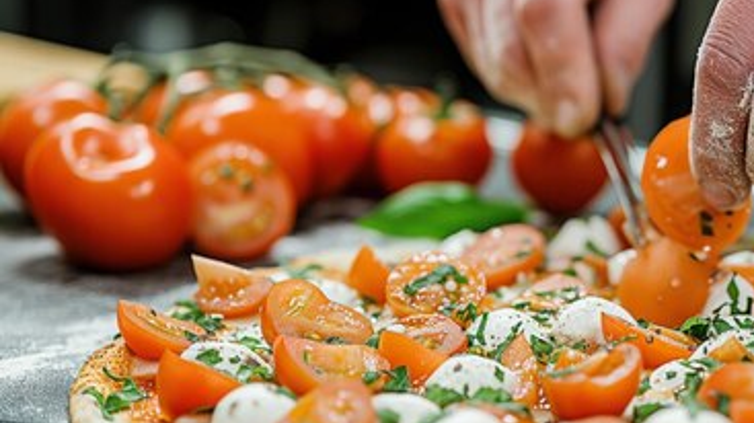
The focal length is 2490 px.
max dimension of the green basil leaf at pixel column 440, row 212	6.0 cm.
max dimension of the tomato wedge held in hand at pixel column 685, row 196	3.9 cm.
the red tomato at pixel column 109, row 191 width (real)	5.9 cm.
